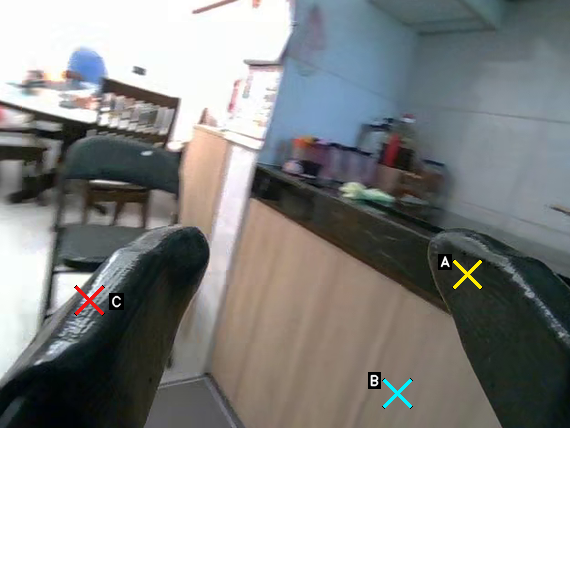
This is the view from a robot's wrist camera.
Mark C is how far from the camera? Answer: 6.4 centimeters
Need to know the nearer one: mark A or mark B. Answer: mark A
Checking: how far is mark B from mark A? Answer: 92.7 centimeters
